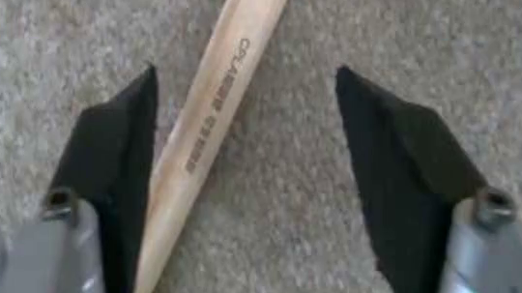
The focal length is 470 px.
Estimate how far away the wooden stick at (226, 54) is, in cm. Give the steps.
True span ≈ 1.6 cm
Edges: (207, 45), (257, 68)
Span in the image = √((257 - 207)² + (68 - 45)²) = 55 px
Distance from the camera = focal length × true span / span in the image = 470 × 1.6 / 55 = 13.7 cm
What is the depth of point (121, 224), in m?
0.09
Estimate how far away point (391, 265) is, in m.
0.10
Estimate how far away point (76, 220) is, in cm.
8.0
